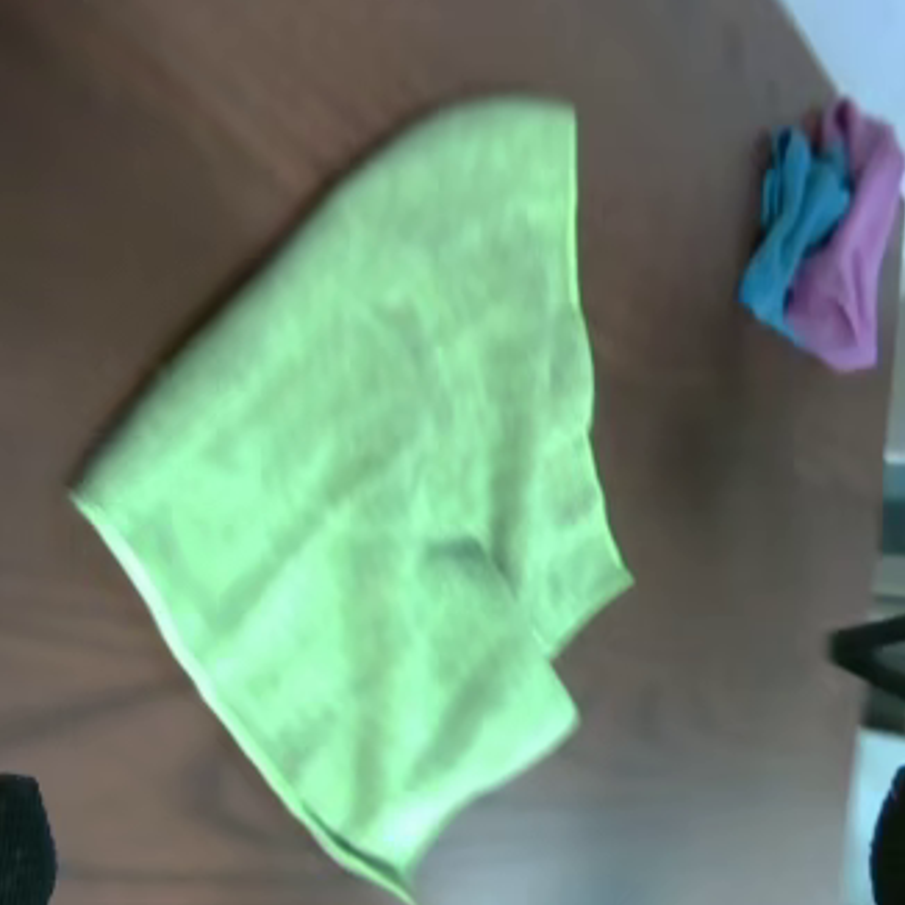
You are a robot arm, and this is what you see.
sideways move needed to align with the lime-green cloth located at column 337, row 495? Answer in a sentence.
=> To line the gripper up with the lime-green cloth, it needs to move 1.7 in left.
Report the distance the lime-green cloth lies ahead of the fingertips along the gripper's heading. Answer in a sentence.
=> The approach-axis offset between the TCP and the lime-green cloth is 10.2 in.
